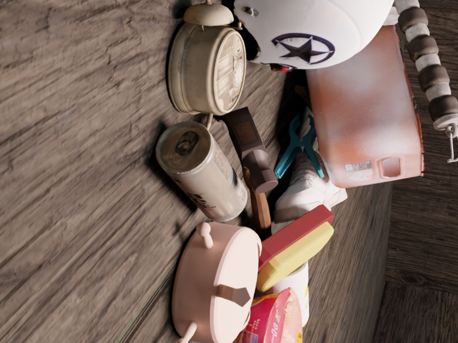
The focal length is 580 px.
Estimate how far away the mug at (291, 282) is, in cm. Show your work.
Edges: (305, 262), (305, 326)
True size across the line of sight ≈ 9.7 cm
Size in pixels = 326 - 262 = 64 px
Depth = focal length · true size / size in pixels = 580 · 9.7 / 64 = 87.9 cm
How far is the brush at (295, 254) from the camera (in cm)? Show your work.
Edges: (258, 272), (333, 217)
True size across the line of sight ≈ 13.0 cm
Size in pixels = √((333 - 258)² + (272 - 217)²) = 93 px
Depth = focal length · true size / size in pixels = 580 · 13.0 / 93 = 81.1 cm
